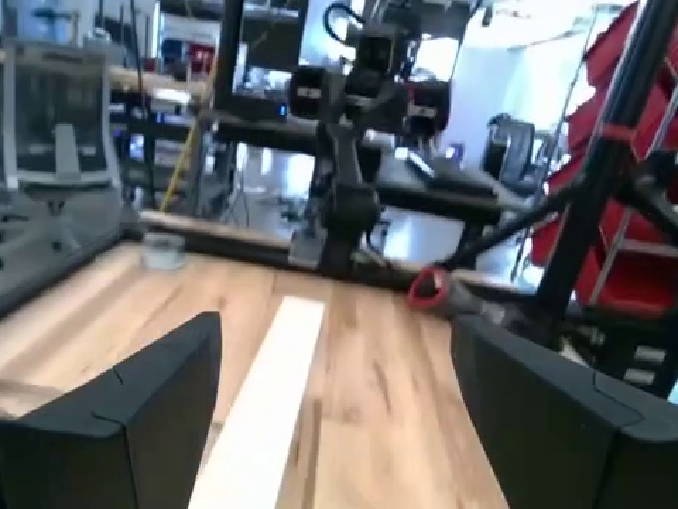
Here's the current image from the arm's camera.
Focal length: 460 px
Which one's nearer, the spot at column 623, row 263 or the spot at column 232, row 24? the spot at column 232, row 24
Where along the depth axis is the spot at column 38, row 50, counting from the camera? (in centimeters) roughly 204.8 cm
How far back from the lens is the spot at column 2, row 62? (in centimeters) roughly 197.2 cm
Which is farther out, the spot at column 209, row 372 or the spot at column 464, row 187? the spot at column 464, row 187
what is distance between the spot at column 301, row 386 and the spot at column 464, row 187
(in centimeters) roughly 80.9 cm
